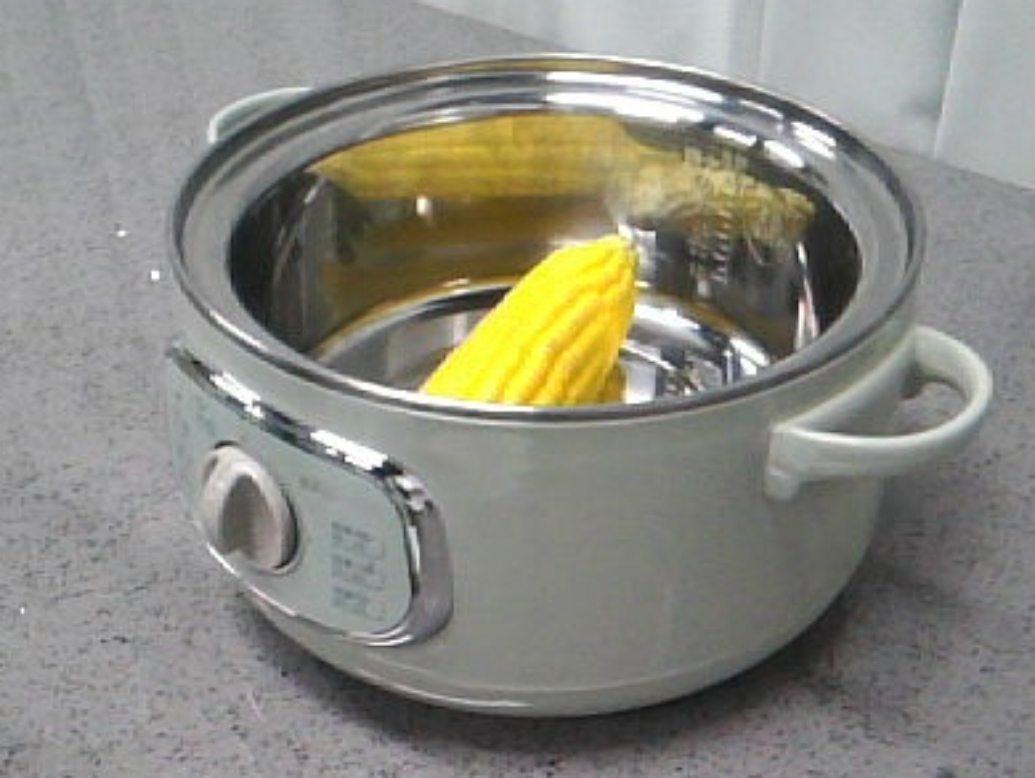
**Question:** In this image, is the pot at 473,556 narrower than 100 mm? True or false?
**Answer:** False.

**Question:** Range to the corn at 545,349? Tell me briefly.
**Answer:** The range from the camera to the corn at 545,349 is 434 mm.

**Question:** i need the depth for the pot at 473,556
Tell me briefly.
**Answer:** The pot at 473,556 is at a depth of 362 mm.

